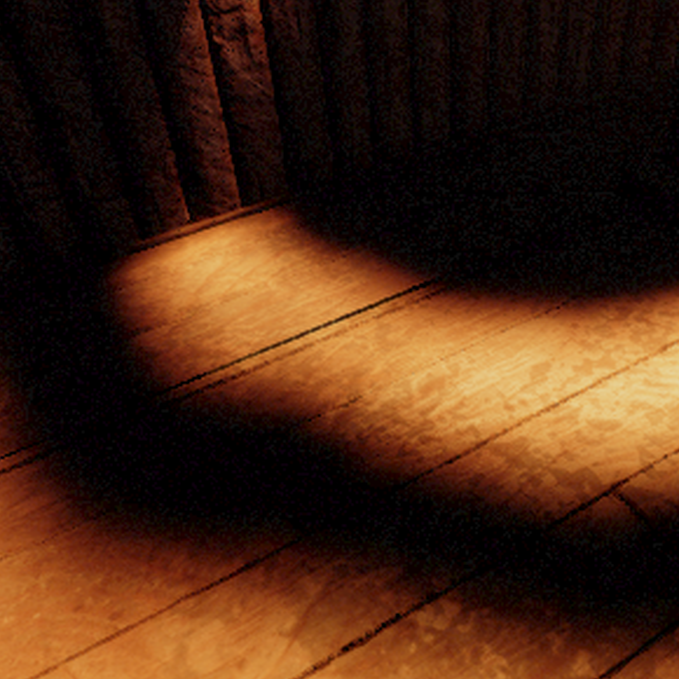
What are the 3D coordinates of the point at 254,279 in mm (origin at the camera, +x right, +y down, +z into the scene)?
(-220, -163, 2043)

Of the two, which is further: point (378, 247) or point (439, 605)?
point (378, 247)

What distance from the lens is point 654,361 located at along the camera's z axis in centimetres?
164

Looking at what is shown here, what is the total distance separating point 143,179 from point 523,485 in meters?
1.33

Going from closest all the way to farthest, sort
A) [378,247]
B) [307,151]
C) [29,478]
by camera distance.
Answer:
1. [29,478]
2. [378,247]
3. [307,151]

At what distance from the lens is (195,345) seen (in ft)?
6.01

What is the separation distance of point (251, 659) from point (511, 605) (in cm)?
43

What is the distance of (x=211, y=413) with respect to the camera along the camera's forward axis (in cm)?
166

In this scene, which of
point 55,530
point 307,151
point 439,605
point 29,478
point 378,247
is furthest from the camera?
point 307,151

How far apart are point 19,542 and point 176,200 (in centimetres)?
107

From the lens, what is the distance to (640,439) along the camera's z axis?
4.82 feet

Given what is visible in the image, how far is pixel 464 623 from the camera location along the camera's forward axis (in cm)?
121

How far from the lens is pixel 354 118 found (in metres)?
2.30

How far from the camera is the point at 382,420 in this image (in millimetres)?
1586

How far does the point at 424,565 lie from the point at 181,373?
0.75 metres

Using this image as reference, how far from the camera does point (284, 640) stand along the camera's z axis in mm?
1230

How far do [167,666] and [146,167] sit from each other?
133 centimetres

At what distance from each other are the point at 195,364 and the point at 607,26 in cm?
192

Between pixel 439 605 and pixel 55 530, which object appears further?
pixel 55 530

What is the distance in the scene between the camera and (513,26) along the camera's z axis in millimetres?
2398

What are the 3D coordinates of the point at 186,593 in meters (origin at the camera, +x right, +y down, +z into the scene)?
(-0.26, 0.43, 1.32)

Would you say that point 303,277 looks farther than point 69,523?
Yes

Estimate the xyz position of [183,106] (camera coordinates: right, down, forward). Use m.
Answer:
(-0.41, -0.63, 2.04)
